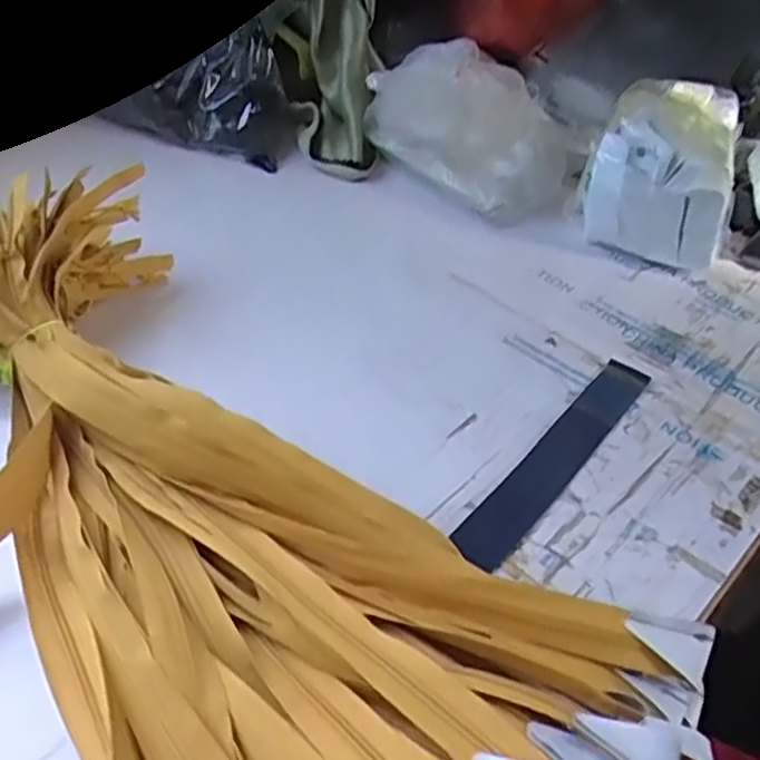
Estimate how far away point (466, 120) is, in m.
0.750
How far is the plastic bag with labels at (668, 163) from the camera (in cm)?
76.6
